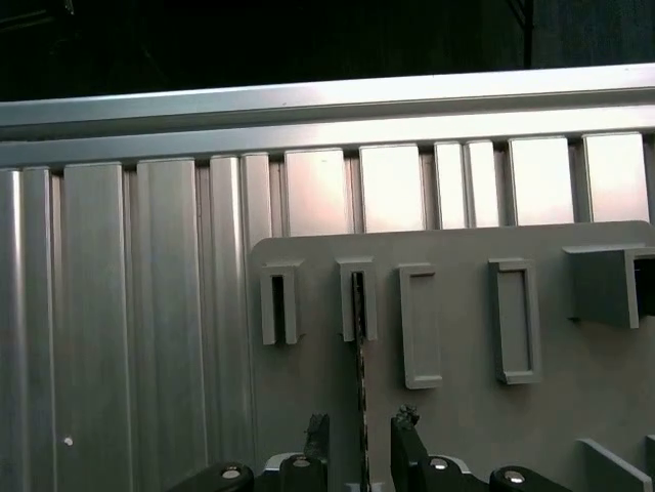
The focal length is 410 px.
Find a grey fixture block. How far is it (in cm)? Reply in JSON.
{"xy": [513, 277], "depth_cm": 19.6}
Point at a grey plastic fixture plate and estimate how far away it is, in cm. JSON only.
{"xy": [583, 384], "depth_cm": 20.3}
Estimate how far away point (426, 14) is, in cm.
105.4
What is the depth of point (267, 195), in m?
0.21
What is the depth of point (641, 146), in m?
0.21
